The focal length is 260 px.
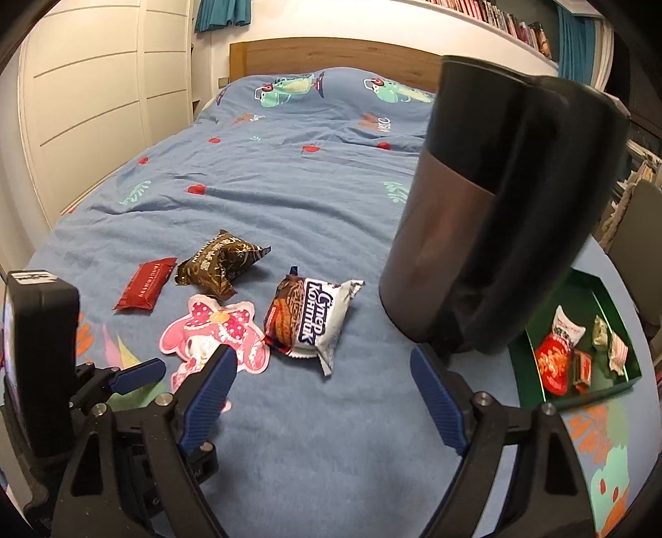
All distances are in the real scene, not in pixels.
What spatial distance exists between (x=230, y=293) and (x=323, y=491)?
176mm

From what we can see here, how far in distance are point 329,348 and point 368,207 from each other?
0.242m

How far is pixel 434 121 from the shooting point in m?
0.142

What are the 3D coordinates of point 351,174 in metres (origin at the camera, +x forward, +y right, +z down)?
(0.455, 0.053, -0.197)

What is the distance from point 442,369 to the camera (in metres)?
0.090

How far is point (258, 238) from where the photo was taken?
30.0cm

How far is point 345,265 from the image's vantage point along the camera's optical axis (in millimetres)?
280

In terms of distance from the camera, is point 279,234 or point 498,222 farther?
point 279,234

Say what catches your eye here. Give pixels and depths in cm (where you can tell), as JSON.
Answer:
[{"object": "wooden headboard", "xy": [331, 57], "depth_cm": 113.6}, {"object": "green tray", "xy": [612, 331]}, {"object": "tall dark kettle-like jug", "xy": [496, 215], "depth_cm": 11.9}, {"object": "wafer pack", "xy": [310, 323], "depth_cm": 19.2}]

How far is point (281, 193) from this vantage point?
37.2 cm

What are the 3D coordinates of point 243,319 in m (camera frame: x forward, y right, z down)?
(0.219, -0.072, 0.038)

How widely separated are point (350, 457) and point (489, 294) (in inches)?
5.44

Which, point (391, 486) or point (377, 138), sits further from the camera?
point (377, 138)

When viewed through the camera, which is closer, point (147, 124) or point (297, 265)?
point (297, 265)

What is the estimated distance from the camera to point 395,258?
0.748 ft

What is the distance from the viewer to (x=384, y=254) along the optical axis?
0.994 feet

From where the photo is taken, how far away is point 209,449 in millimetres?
96

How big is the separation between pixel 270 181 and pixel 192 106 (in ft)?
5.227
